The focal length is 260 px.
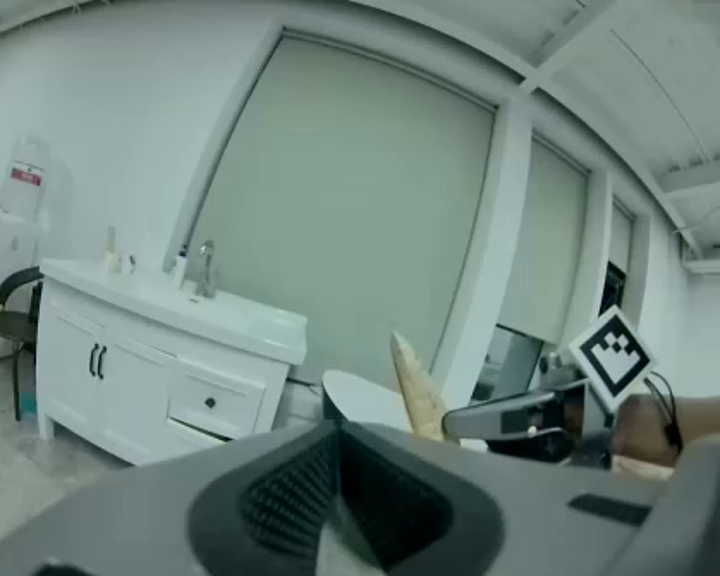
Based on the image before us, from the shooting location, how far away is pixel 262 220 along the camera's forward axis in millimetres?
1322

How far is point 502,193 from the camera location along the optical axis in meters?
1.438

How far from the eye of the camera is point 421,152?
4.964ft

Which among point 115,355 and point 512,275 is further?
point 512,275

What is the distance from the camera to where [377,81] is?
1455 mm

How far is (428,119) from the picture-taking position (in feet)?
5.007

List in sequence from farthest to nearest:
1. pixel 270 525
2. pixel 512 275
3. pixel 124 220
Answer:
pixel 512 275, pixel 124 220, pixel 270 525

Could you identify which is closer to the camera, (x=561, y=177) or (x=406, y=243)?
(x=406, y=243)

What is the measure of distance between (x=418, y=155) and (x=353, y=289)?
92.8 cm

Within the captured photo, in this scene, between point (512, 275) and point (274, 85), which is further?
point (512, 275)

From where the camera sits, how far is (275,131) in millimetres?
1332

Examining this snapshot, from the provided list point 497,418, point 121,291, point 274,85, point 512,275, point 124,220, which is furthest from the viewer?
point 512,275

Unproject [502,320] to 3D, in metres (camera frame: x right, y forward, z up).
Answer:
(0.976, 1.659, -0.218)

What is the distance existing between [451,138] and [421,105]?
0.292 metres

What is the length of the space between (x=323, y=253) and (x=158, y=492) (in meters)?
1.380

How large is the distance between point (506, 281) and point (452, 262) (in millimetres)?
336

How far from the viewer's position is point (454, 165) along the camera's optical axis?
1.559 m

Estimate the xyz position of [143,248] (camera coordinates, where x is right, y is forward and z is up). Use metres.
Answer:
(-1.070, 1.042, 0.206)

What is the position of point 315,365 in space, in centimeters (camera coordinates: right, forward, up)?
(-24.5, 138.2, -42.9)

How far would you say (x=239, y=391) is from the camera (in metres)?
0.703

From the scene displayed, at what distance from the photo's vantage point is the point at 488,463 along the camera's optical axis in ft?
0.216

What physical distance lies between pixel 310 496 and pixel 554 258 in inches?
89.04

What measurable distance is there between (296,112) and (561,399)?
172.3 centimetres
